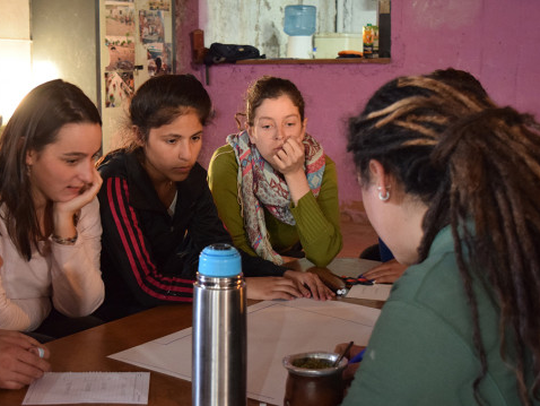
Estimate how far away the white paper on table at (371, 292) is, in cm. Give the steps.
Opposite edges: (348, 290), (390, 293)
Actual size ≈ 10.5 cm
Apparent size = √((390 - 348)² + (293 - 290)²) = 42 px
Focal length ≈ 730 px
Depth = focal length × actual size / apparent size = 730 × 10.5 / 42 = 182.5 cm
